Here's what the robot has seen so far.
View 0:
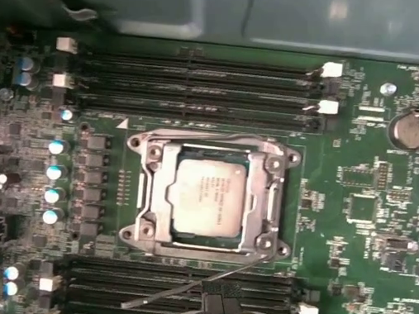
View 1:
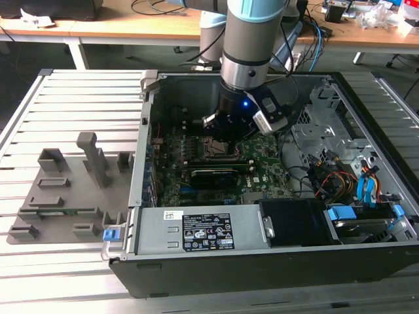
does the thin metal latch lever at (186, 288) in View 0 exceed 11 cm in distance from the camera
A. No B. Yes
B
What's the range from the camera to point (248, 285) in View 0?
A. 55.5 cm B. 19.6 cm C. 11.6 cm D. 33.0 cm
B
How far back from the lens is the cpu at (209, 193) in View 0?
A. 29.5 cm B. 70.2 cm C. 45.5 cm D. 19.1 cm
D
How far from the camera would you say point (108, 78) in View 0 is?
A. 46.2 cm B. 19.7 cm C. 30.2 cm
B
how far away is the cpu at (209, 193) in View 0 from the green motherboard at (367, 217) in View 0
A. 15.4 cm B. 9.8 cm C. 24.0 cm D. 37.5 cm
B
